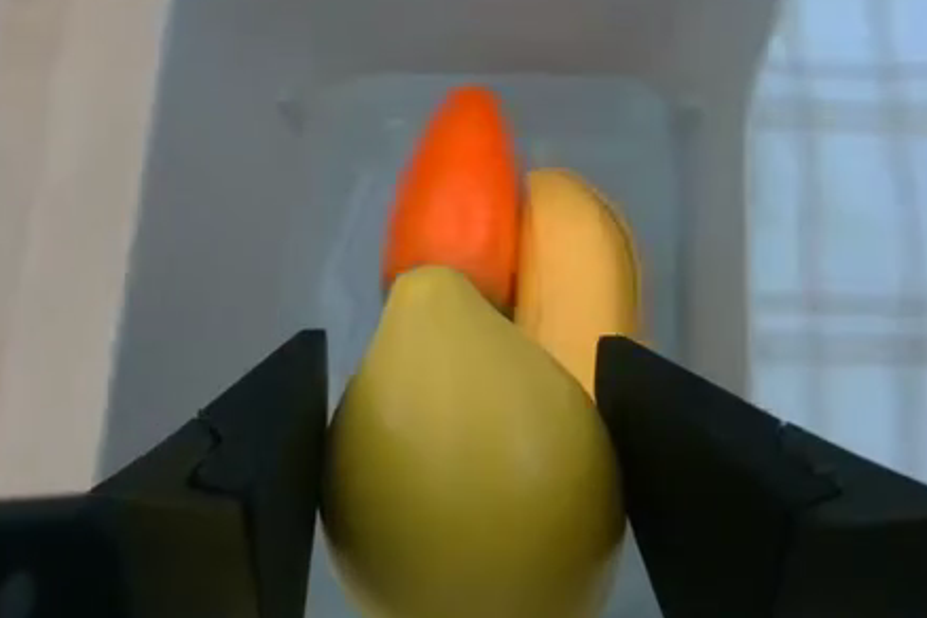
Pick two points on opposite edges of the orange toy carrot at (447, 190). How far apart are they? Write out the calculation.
True size ≈ 3.5 cm
Edge pixels: (397, 184), (521, 201)
Size in the image = sqrt((521 - 397)^2 + (201 - 184)^2) = 125 px
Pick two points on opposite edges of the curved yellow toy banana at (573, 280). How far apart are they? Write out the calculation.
True size ≈ 3.2 cm
Edge pixels: (519, 275), (639, 288)
Size in the image = sqrt((639 - 519)^2 + (288 - 275)^2) = 121 px
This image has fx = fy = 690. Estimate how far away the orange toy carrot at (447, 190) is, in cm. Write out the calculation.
Depth = focal length * true size / size in the image = 690 * 3.5 / 125 = 19.3 cm
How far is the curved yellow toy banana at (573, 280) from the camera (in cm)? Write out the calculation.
Depth = focal length * true size / size in the image = 690 * 3.2 / 121 = 18.2 cm
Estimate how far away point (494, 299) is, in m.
0.18
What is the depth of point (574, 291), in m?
0.18
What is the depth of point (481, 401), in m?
0.09
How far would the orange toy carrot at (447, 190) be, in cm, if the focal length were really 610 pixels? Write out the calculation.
Depth = focal length * true size / size in the image = 610 * 3.5 / 125 = 17.1 cm
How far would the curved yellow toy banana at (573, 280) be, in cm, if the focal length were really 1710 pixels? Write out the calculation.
Depth = focal length * true size / size in the image = 1710 * 3.2 / 121 = 45.2 cm
